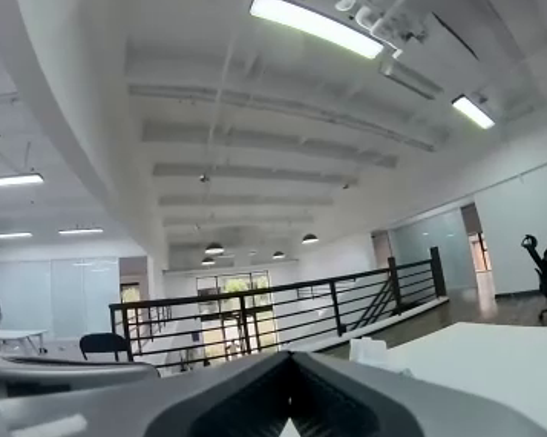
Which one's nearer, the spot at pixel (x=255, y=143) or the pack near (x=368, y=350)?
The pack near (x=368, y=350).
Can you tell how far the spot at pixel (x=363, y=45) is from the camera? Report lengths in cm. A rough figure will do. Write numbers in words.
One hundred sixty-five centimetres.
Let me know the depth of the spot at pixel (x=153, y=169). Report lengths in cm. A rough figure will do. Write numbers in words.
Four hundred forty-five centimetres.
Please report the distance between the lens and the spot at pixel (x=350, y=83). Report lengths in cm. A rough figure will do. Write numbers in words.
Two hundred eighty-one centimetres.
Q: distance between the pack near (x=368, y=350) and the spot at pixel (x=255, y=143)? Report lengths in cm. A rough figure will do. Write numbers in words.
Three hundred ninety-four centimetres.
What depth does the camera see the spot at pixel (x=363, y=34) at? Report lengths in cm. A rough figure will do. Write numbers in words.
One hundred fifty-six centimetres.
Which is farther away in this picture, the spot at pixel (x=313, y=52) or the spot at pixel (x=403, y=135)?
The spot at pixel (x=403, y=135).
